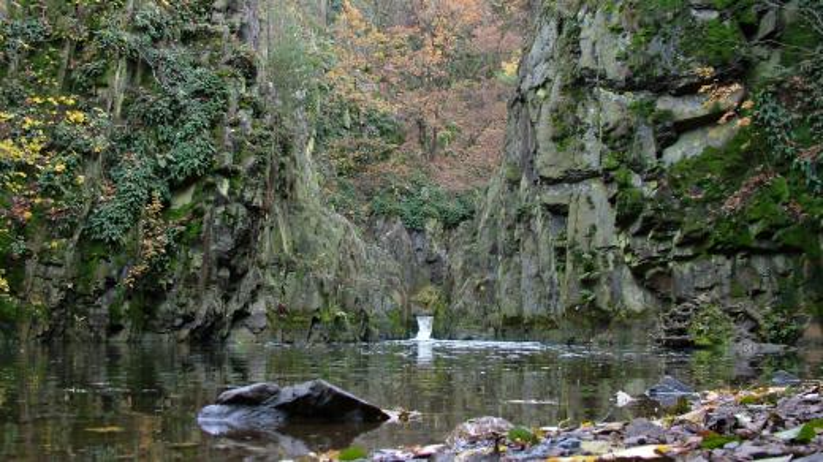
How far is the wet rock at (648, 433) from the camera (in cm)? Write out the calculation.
Endpoints: (623, 433), (667, 430)
True size ≈ 26.8 cm
Apparent size = √((667 - 623)² + (433 - 430)²) = 44 px
Focal length ≈ 830 px
Distance = focal length × true size / apparent size = 830 × 26.8 / 44 = 505.5 cm
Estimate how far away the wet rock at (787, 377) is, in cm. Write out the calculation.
Endpoints: (771, 379), (800, 380)
True size ≈ 37.4 cm
Apparent size = √((800 - 771)² + (380 - 379)²) = 29 px
Distance = focal length × true size / apparent size = 830 × 37.4 / 29 = 1070.4 cm
